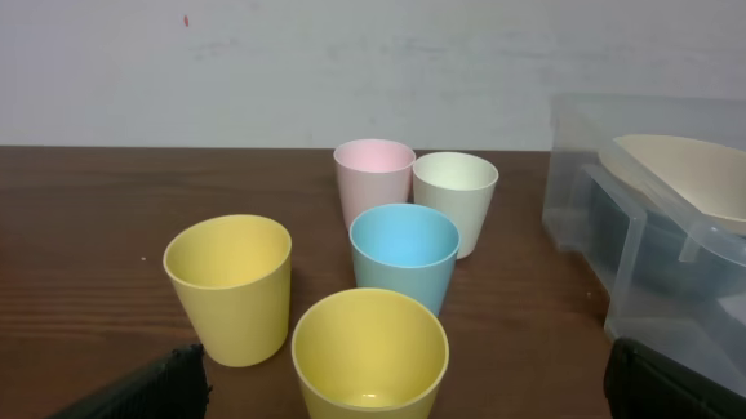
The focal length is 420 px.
Prompt: Is the blue cup at pixel (404, 237) too far for the gripper's fingertips, given they can travel 40cm at most?
Response: Nope

Prompt: Name the horizontal side of the yellow cup at pixel (227, 264), as seen in the picture, where the gripper is.
Response: Right

Prompt: Going by the photo, to move the container at pixel (706, 285) to where the blue cup at pixel (404, 237) is, would you go right or left?
Response: Left

